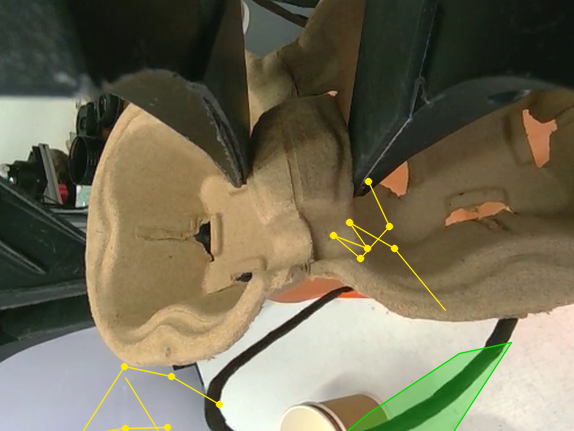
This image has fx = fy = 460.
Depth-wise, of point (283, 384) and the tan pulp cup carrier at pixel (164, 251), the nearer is the tan pulp cup carrier at pixel (164, 251).
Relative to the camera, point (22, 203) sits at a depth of 21.1 centimetres.
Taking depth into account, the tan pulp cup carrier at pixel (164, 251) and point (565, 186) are 15.1 centimetres apart.
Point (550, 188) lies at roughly 14.5 centimetres from the camera.
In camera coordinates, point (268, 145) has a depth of 13.6 centimetres.
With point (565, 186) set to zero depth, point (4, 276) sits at 5.6 centimetres.
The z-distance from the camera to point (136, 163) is 19.4 centimetres.
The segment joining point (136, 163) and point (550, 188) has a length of 15.6 centimetres.
